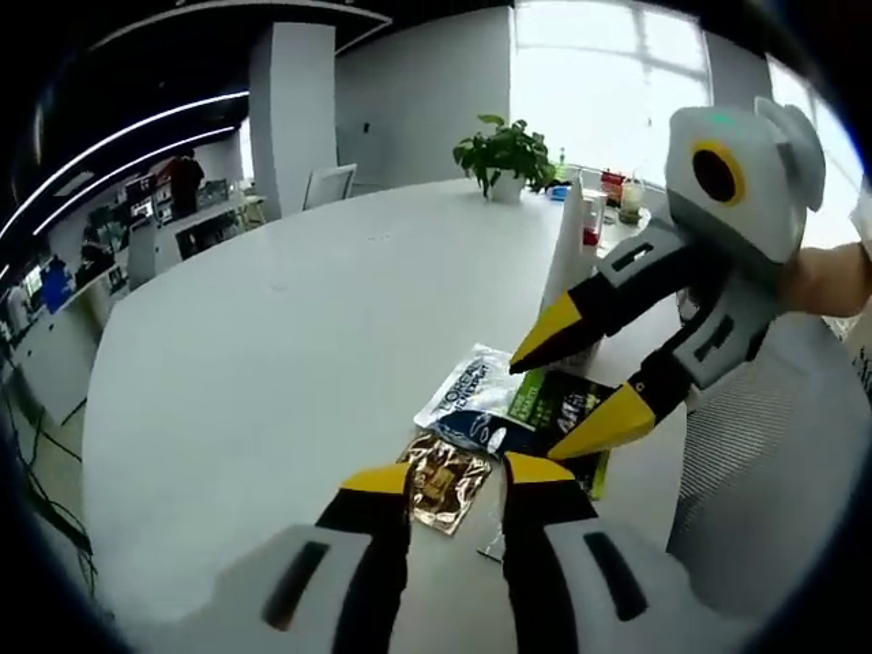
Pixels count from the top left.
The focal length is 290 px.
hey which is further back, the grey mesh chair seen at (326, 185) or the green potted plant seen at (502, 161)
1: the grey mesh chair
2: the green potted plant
1
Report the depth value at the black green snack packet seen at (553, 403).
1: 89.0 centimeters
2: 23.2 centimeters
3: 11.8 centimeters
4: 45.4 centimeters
2
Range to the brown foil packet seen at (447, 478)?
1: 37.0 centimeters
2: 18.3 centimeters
2
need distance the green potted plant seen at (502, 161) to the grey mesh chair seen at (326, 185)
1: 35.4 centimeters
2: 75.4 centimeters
2
